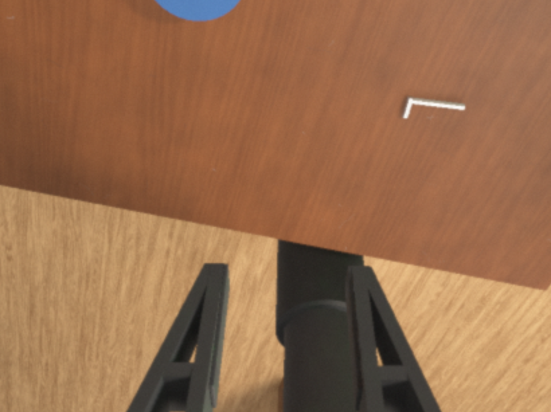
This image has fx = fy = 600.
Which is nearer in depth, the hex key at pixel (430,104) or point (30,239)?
the hex key at pixel (430,104)
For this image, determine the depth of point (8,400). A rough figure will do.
221 centimetres
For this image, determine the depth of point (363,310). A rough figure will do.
13 centimetres
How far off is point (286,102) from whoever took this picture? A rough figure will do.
42 centimetres
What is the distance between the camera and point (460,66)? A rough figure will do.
39 centimetres
